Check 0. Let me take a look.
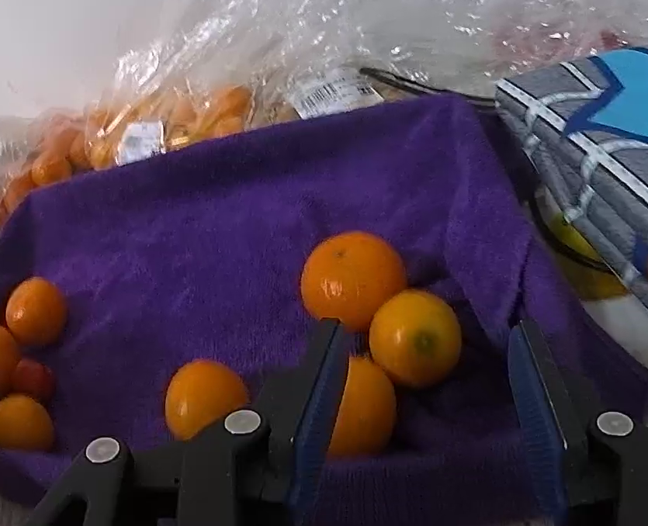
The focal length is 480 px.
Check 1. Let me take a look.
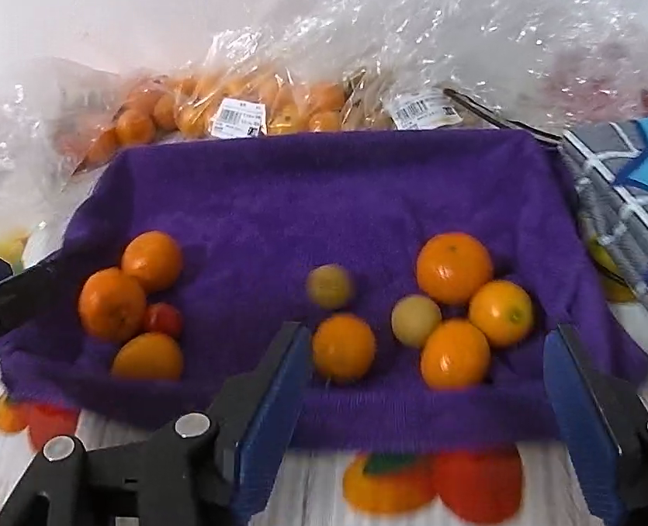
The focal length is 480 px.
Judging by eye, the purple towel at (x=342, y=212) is thirty-three centimetres from the camera.
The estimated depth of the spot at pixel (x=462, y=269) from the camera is twenty-four centimetres.
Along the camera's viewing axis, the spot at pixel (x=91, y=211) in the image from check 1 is thirty-three centimetres out.
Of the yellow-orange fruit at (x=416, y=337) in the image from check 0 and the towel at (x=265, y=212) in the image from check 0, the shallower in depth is the yellow-orange fruit.
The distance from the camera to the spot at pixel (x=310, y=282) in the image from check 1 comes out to twenty-eight centimetres.
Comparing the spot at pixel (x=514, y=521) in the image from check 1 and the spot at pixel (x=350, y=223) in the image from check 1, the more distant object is the spot at pixel (x=350, y=223) in the image from check 1.
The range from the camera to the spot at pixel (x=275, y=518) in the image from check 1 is twenty centimetres.
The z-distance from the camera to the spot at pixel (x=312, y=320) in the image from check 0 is twenty-one centimetres.
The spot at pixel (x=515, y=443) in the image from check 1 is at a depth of twenty centimetres.
